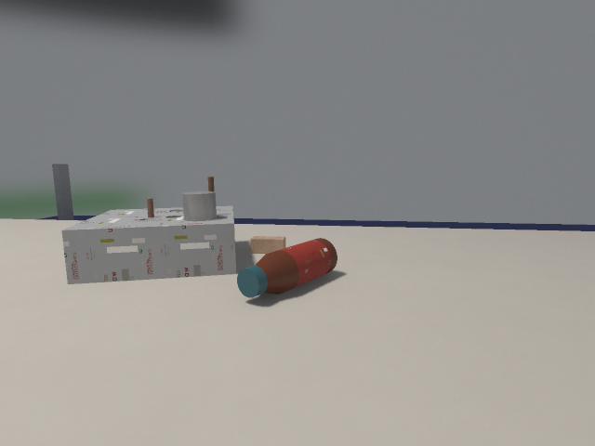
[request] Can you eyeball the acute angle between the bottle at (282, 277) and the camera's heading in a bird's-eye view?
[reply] 36°
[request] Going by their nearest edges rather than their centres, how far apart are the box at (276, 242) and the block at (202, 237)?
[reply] 2.5 cm
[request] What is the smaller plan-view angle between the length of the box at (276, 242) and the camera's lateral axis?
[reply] 9°
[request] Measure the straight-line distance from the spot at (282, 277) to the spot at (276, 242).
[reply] 20.4 cm
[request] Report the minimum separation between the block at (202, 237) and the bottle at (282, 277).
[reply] 6.7 cm
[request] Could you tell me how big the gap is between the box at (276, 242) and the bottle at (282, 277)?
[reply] 9.9 cm
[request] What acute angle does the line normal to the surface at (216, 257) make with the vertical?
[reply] 90°
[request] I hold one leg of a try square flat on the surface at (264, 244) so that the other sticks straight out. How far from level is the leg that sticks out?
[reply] 0°
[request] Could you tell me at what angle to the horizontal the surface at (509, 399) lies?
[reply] 0°
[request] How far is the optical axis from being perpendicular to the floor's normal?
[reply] 9°
